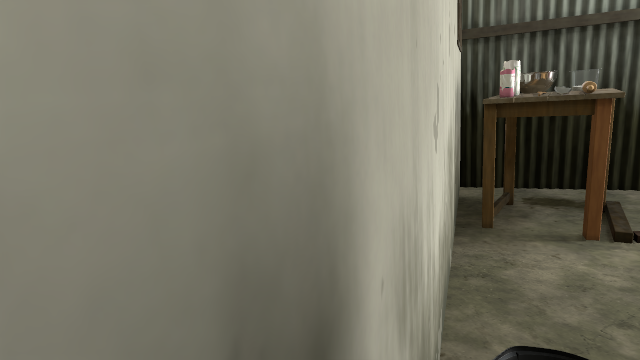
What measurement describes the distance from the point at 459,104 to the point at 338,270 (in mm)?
2763

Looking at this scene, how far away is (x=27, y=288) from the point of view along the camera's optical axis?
0.078 meters

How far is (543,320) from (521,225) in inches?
39.28

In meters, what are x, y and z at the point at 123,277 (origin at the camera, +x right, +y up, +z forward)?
(-0.051, -0.025, 0.099)

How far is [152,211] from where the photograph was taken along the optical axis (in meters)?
0.108

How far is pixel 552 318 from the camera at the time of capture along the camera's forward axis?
1354 millimetres

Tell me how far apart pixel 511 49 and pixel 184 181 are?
318.5 cm

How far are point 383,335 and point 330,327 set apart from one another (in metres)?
0.180

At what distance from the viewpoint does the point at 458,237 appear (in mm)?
2130

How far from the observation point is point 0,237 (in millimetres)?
73

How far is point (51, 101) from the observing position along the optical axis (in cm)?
8.2

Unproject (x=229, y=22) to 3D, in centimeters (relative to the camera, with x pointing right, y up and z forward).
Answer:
(-3.3, 5.8, 14.1)

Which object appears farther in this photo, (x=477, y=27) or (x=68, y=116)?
(x=477, y=27)

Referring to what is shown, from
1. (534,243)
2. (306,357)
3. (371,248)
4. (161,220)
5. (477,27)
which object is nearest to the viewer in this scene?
(161,220)

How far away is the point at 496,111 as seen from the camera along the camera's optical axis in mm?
2089

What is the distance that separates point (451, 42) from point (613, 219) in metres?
1.373

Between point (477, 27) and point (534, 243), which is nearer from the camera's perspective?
point (534, 243)

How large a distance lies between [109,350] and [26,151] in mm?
52

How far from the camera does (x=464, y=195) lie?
291.9cm

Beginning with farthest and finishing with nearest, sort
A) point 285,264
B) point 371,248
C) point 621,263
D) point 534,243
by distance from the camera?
point 534,243
point 621,263
point 371,248
point 285,264

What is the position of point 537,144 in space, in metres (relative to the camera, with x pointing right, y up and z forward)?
(1.643, 0.268, 2.894)

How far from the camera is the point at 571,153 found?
2.828 meters
